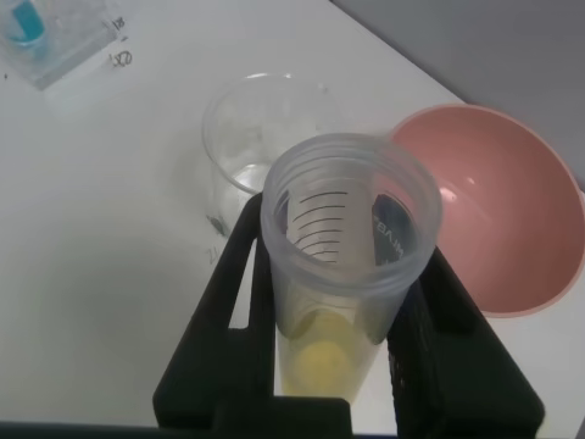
In this image, the depth of point (15, 403) is roughly 24 cm.
Point (166, 268) has a depth from the camera of 29 cm.
Between point (23, 243) and point (202, 389), the lens is nearest to point (202, 389).
